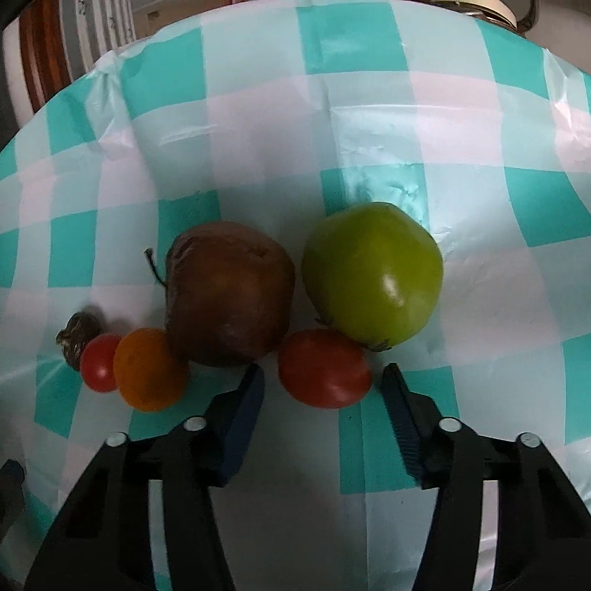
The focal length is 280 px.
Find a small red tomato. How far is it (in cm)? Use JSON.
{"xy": [324, 368], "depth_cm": 10.5}
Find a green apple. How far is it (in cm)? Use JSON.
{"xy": [372, 274], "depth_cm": 9.9}
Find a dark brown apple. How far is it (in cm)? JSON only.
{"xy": [229, 294], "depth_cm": 9.7}
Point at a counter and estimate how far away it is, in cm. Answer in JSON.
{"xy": [551, 273], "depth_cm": 11.0}
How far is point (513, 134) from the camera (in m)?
0.122
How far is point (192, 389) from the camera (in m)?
0.131
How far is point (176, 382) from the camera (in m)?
0.113
